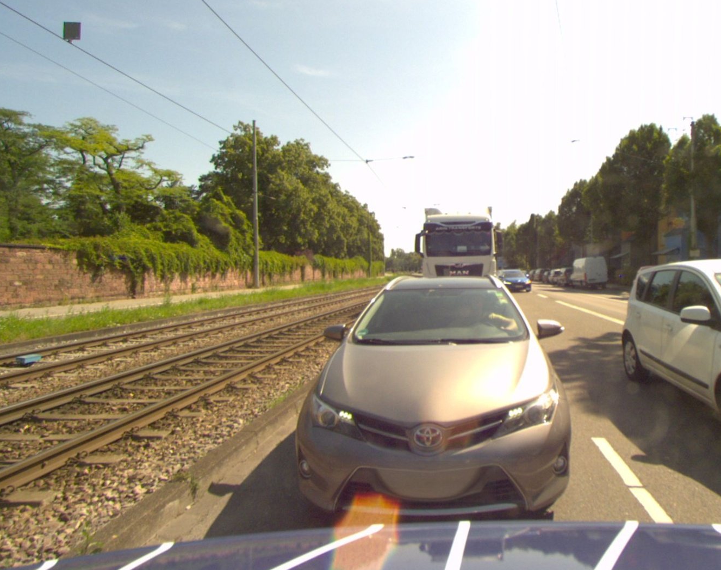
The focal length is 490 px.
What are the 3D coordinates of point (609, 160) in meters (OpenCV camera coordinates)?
(21.17, -10.51, 38.09)

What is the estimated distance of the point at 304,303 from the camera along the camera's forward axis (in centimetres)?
2454

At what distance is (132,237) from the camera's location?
84.2 ft

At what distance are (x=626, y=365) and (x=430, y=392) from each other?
4.14 metres

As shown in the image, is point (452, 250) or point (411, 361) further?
point (452, 250)

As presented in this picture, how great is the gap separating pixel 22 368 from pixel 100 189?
4050 centimetres

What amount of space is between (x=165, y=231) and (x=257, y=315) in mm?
12061

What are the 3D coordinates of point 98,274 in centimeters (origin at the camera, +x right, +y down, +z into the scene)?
(-974, -42, 2195)

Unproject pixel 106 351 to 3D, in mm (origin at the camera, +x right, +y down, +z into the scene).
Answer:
(-5098, 1391, 11872)

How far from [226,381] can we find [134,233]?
2032cm

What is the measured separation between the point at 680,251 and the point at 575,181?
1164 inches

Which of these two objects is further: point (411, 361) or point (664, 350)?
point (664, 350)

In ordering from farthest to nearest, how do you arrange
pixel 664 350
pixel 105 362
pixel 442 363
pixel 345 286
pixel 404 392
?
pixel 345 286, pixel 105 362, pixel 664 350, pixel 442 363, pixel 404 392

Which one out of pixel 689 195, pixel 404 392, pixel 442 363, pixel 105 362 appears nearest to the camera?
pixel 404 392

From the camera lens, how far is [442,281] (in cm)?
1635

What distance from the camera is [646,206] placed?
1378 inches

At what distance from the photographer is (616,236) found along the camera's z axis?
52293mm

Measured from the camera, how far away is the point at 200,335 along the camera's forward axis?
47.2 feet

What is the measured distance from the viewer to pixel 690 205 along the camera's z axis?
93.1 feet

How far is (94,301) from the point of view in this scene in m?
21.9

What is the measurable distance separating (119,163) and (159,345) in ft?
150

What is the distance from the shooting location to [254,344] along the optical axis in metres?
11.8

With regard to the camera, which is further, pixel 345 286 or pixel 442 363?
pixel 345 286
